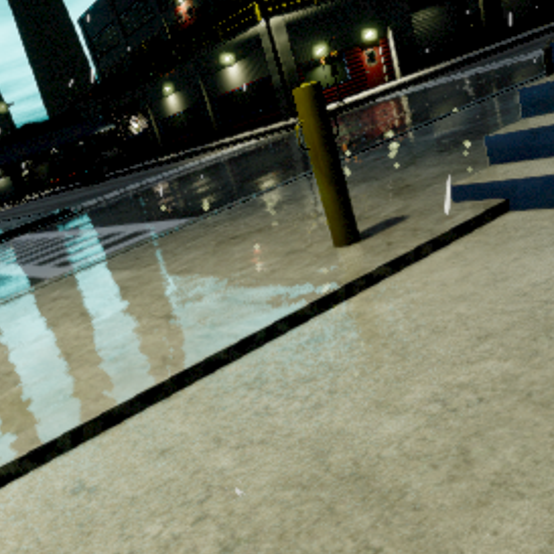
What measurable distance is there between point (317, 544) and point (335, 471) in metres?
0.40

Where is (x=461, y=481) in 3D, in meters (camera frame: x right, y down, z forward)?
(0.58, 0.66, 2.06)

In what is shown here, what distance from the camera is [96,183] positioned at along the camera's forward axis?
161 feet

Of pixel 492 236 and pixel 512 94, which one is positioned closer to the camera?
pixel 492 236

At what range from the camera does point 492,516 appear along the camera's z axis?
1863 millimetres

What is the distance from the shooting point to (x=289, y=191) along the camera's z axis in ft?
30.0

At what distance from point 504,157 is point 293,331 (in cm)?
267

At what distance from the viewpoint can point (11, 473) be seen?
118 inches

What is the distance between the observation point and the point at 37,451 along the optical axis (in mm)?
3069

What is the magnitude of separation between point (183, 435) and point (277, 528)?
100 centimetres

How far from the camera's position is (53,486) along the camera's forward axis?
9.29ft

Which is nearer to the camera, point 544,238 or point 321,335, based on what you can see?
point 321,335

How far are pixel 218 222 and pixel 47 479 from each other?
19.2ft

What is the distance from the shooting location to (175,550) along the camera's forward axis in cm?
210

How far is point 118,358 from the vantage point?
411cm

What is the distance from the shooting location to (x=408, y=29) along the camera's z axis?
1597 inches

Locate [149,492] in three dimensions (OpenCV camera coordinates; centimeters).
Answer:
(-53, 89, 254)

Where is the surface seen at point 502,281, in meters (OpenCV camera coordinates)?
(1.22, 0.05, 3.71)

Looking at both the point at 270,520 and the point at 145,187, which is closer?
the point at 270,520

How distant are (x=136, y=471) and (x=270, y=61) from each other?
115ft

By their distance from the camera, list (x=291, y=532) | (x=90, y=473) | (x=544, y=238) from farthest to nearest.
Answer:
(x=544, y=238)
(x=90, y=473)
(x=291, y=532)

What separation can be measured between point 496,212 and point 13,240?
1956 cm

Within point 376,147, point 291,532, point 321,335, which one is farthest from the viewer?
point 376,147
